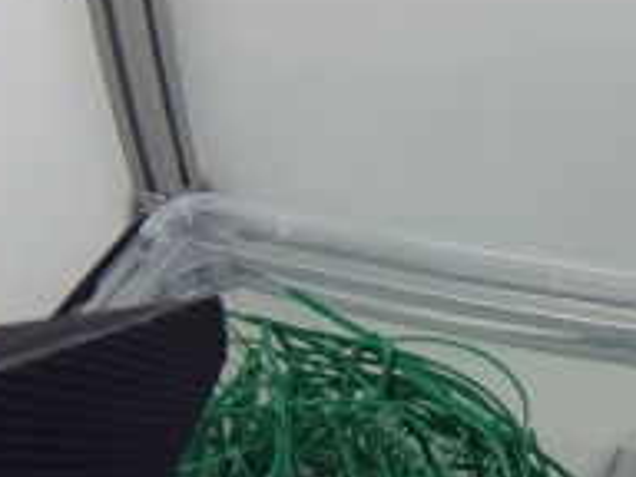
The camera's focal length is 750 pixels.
How far would I have to move to get from pixel (511,293) to pixel (458,127) in a straight line? Report lengths in inches. Tell me briefly.
approx 5.0in
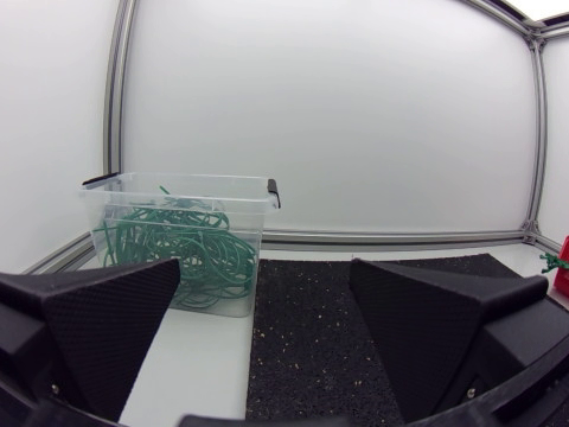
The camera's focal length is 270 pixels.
How far would I have to move to get from pixel (48,203) to pixel (421,30) in a straight line? Report lengths in inches. Tell me briefly.
approx 37.3in
